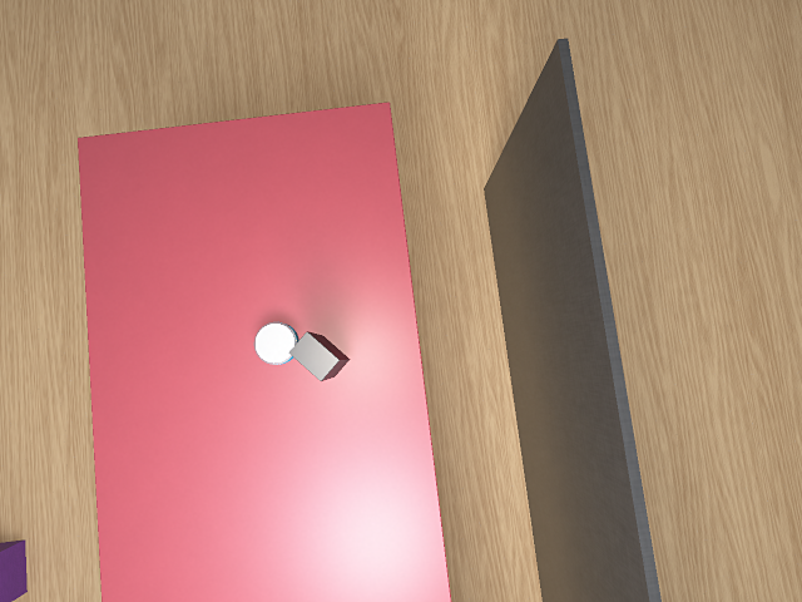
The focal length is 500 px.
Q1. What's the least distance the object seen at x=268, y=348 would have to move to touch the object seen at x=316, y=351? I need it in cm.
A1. 2 centimeters

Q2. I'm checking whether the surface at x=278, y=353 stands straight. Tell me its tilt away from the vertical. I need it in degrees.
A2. 90°

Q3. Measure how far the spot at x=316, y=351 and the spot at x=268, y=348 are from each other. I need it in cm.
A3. 18 centimeters

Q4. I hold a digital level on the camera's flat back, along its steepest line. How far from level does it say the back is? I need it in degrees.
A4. 6°

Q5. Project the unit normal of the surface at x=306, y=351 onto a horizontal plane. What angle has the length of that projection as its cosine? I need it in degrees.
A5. 90°

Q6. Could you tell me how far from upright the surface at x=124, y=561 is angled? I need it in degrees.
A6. 90°

